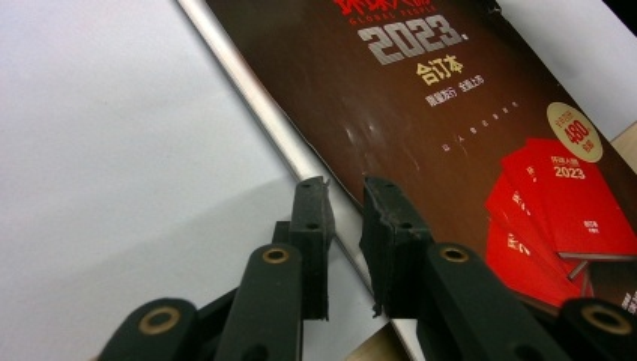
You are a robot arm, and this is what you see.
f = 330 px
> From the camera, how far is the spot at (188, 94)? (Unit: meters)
about 0.110 meters
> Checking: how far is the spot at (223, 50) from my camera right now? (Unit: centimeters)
about 12.0 centimeters
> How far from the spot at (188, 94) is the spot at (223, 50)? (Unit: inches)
about 0.9 inches
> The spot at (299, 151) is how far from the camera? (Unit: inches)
about 4.5 inches
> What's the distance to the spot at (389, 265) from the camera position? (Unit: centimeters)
about 7.6 centimeters
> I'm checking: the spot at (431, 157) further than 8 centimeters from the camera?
yes
